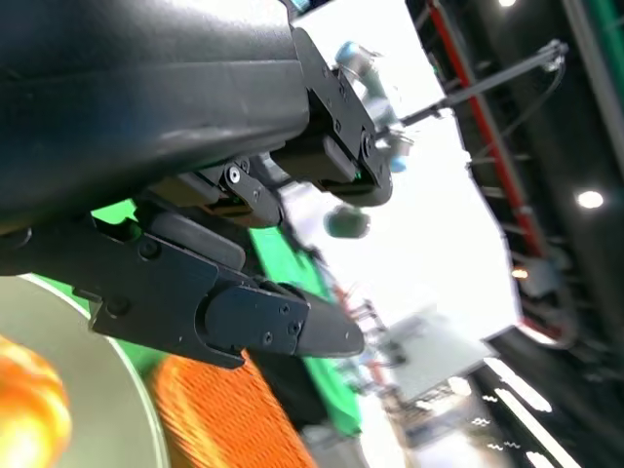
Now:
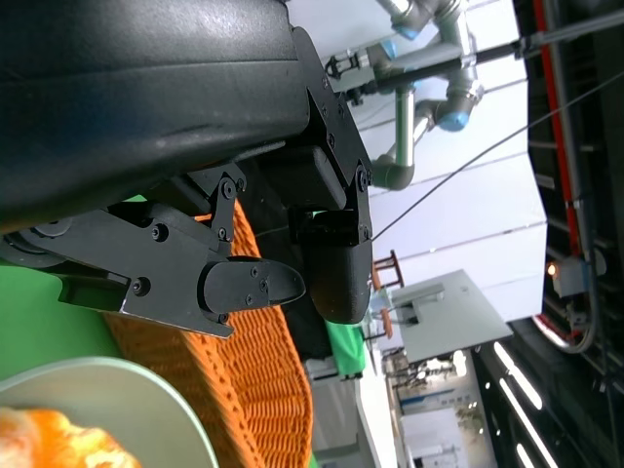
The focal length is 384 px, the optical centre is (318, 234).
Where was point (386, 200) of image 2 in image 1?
[351, 245]
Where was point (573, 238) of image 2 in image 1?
[529, 239]
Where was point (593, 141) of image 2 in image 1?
[525, 151]
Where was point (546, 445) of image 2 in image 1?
[563, 445]
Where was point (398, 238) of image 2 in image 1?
[370, 278]
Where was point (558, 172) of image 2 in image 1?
[501, 182]
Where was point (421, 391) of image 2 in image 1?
[425, 418]
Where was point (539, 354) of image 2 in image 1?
[529, 356]
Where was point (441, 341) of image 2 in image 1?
[431, 376]
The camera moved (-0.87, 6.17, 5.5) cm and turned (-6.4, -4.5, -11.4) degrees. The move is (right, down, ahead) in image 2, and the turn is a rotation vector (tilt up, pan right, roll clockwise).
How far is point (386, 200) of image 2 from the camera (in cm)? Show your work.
In image 1: (351, 245)
Lens distortion: small
Corrected for the turn = (351, 245) rotated by (6.4, 4.5, 11.4) degrees = (383, 212)
Shift in y = 212 − 200 = 12 px
Pixels from centre = 212 − 234 = -22 px
Depth = (focal length × move down − pixels from centre × move ahead) ÷ shift = (384 × 6.17 − (-22) × 5.5) ÷ 12 = (2369.28 − (-121)) ÷ 12 = 2490.28 ÷ 12 = 207.5 cm
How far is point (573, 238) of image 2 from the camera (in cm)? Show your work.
In image 1: (529, 239)
Lens distortion: small
Corrected for the turn = (529, 239) rotated by (6.4, 4.5, 11.4) degrees = (568, 242)
Shift in x = 568 − 573 = -5 px, too small to triangulate
Depth ≈ 380.8 cm
